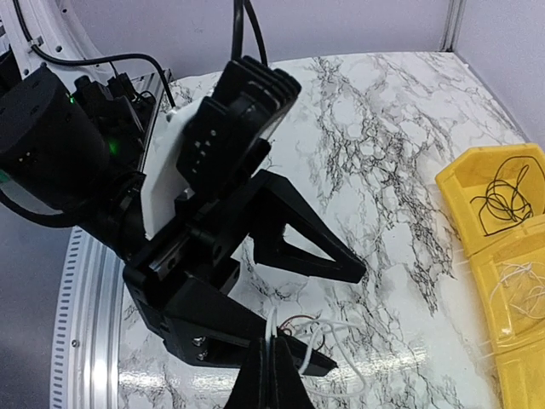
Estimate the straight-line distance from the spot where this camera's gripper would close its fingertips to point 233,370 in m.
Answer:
0.23

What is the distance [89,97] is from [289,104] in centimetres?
18.1

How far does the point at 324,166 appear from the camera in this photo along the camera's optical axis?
417 millimetres

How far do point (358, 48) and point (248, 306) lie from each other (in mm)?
644

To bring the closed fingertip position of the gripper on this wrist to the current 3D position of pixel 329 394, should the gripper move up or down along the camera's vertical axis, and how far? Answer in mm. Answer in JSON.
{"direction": "down", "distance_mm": 149}

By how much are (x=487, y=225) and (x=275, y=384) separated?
398 mm

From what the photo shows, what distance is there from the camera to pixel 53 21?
0.17 m

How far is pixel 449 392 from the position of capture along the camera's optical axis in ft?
0.76

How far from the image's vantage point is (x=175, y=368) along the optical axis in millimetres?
290

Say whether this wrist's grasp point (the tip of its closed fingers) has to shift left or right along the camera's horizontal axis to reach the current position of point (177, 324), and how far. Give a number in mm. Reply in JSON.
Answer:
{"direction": "left", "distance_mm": 37}

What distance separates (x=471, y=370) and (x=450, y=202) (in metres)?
0.21

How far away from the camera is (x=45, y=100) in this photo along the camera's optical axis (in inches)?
4.14

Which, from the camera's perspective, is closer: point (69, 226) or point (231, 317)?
point (231, 317)

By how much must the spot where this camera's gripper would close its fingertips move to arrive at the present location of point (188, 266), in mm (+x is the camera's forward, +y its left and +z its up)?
(51, 40, 19)

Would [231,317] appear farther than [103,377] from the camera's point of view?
No

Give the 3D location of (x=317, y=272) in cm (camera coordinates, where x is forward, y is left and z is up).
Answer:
(18.3, -3.3, -4.5)

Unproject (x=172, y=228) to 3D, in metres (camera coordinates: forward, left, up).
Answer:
(0.134, 0.044, -0.013)

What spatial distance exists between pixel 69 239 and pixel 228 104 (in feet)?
1.52

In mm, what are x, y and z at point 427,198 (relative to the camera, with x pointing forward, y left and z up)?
(365, -223, 4)

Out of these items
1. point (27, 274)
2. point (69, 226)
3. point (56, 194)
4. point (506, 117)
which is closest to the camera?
point (56, 194)

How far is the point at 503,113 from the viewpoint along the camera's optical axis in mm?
436

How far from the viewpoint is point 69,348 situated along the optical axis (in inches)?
12.27

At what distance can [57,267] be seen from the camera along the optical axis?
1.268 feet

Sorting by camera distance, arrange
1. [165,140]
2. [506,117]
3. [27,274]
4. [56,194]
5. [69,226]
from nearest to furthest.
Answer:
[165,140], [56,194], [69,226], [27,274], [506,117]

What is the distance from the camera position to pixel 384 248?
33.8cm

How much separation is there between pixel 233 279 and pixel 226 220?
0.06 m

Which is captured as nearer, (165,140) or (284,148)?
(165,140)
